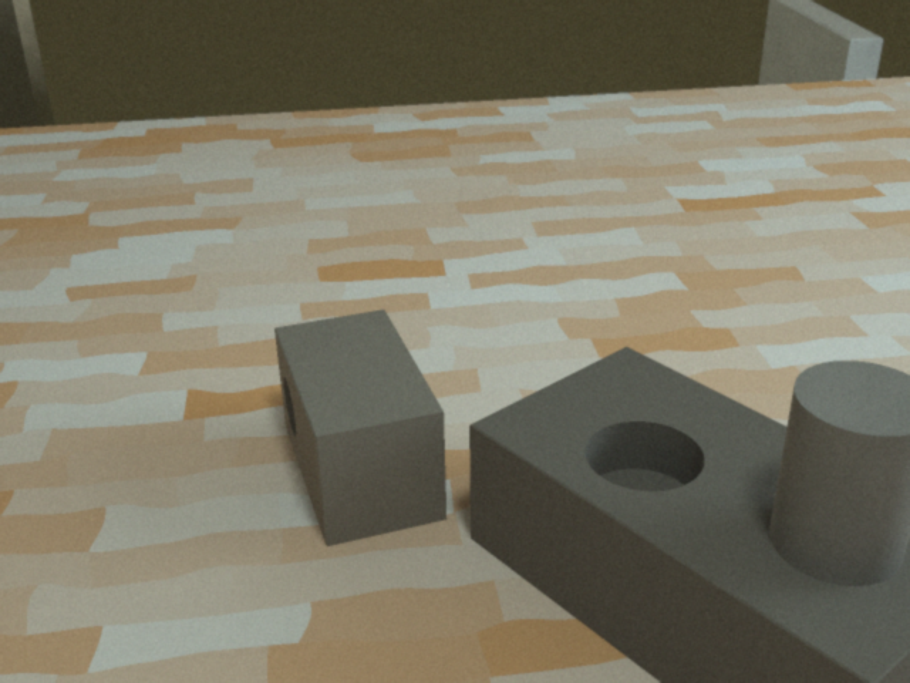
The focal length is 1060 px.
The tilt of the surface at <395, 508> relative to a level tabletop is 90 degrees.
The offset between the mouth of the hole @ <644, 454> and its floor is 18 millimeters.
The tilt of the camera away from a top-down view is 60 degrees.
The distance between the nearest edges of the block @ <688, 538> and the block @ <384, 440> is 12 millimeters.
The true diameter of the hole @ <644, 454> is 34 millimeters.
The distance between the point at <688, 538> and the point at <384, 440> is 101 millimeters.
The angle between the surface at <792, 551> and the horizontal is 90 degrees.
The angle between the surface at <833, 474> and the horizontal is 90 degrees.
